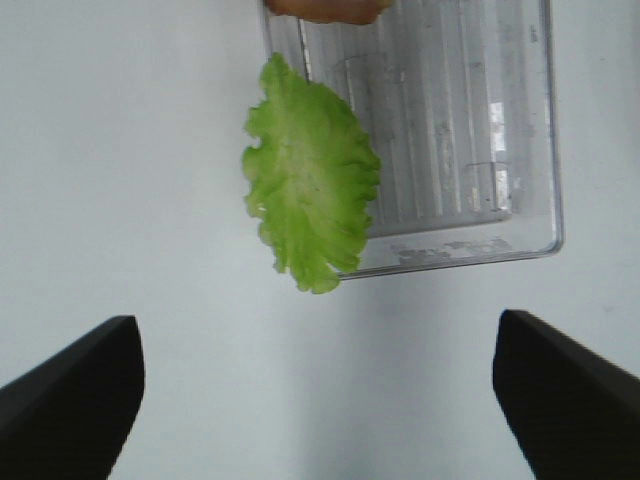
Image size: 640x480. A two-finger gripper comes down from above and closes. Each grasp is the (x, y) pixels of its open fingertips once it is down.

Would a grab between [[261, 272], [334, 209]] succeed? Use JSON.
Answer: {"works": true}

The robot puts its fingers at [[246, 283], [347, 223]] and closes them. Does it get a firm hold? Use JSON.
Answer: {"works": true}

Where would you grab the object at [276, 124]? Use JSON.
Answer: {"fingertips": [[238, 219], [392, 244]]}

